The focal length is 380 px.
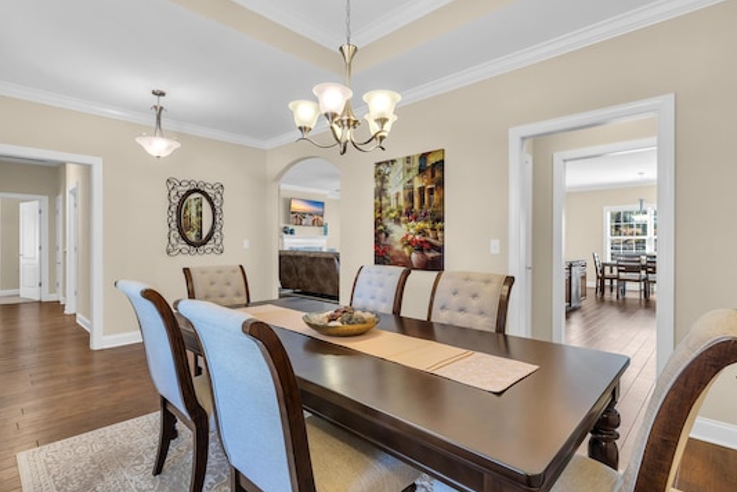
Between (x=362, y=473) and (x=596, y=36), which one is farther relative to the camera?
(x=596, y=36)

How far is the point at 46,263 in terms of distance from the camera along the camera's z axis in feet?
23.1

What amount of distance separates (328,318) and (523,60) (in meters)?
2.54

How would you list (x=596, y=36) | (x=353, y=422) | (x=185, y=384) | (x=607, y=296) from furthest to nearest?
1. (x=607, y=296)
2. (x=596, y=36)
3. (x=185, y=384)
4. (x=353, y=422)

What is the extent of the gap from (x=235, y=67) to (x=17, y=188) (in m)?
6.32

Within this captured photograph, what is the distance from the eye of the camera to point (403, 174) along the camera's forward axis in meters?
3.80

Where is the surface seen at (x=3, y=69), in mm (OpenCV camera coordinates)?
(-3147, -1519, 3115)

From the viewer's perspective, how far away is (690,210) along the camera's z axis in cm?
242

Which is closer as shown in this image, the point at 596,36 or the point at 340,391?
the point at 340,391

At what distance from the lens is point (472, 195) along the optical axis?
11.0 ft

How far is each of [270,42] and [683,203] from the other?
2.97 metres

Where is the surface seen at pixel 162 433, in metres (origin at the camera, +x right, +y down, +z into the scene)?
(-1.05, 0.95, 1.87)

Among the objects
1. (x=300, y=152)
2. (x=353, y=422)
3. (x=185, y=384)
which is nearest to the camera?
(x=353, y=422)

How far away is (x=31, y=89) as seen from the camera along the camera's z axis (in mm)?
3525

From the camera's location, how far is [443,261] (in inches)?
139

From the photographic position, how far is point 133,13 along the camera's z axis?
2.35 metres

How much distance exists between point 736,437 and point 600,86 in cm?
230

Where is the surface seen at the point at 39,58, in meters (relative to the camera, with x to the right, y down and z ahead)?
(-2.65, -1.51, 2.93)

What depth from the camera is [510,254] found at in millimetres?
3131

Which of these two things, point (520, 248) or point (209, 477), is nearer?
point (209, 477)

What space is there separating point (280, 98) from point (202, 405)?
311 cm

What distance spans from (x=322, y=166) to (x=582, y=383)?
278 inches

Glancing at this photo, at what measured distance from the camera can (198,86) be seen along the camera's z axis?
11.5 ft
